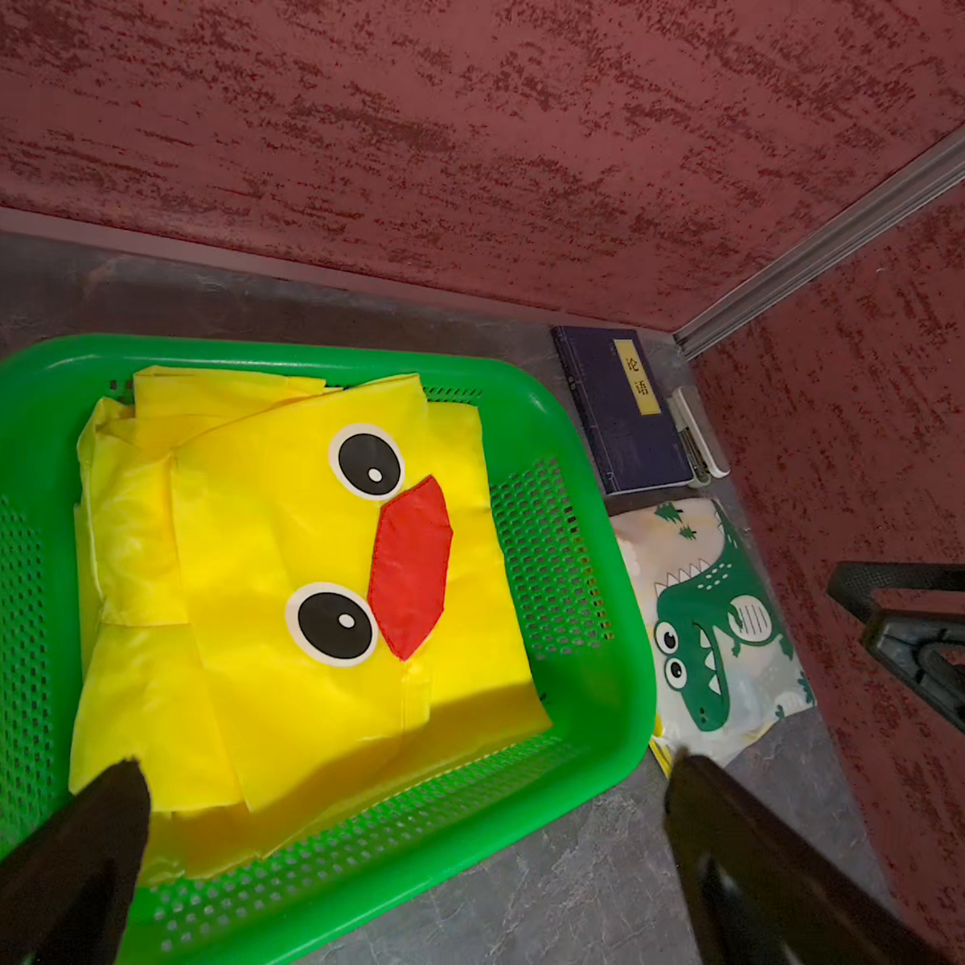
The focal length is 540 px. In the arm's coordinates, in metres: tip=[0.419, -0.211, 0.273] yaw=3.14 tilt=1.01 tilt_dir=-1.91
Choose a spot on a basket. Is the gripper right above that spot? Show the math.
Basket: at (265, 913)
Where the gripper would land: (201, 772)
Error right in the picture ≈ 0.026 m
Error up in the picture ≈ -0.049 m
Picture right, in the arm's axes = (cos(yaw), sin(yaw)) = (cos(3.14), sin(3.14)) = (-1.000, 0.002)
Picture up, in the arm's axes = (-sin(yaw), cos(yaw)) = (-0.002, -1.000)
Move = error right × picture right + error up × picture up = 0.026 × (-1.000, 0.002) + (-0.049) × (-0.002, -1.000) = (-0.026, 0.049) m
New position = tip + move = (0.419, -0.211) + (-0.026, 0.049) = (0.393, -0.162) m
Length of the move = √((-0.026)² + 0.049²) = 0.055 m
Lined up (within 0.02 m)? 0.055 ≥ 0.02, so no
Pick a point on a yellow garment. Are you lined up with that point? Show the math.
Yellow garment: at (271, 741)
Where the gripper would land: (201, 772)
Error right in the picture ≈ 0.034 m
Error up in the picture ≈ 0.013 m
Picture right, in the arm's axes = (cos(yaw), sin(yaw)) = (cos(3.14), sin(3.14)) = (-1.000, 0.002)
Picture up, in the arm's axes = (-sin(yaw), cos(yaw)) = (-0.002, -1.000)
Move = error right × picture right + error up × picture up = 0.034 × (-1.000, 0.002) + 0.013 × (-0.002, -1.000) = (-0.034, -0.013) m
New position = tip + move = (0.419, -0.211) + (-0.034, -0.013) = (0.385, -0.224) m
Length of the move = √((-0.034)² + (-0.013)²) = 0.036 m
Lined up (within 0.02 m)? 0.036 ≥ 0.02, so no
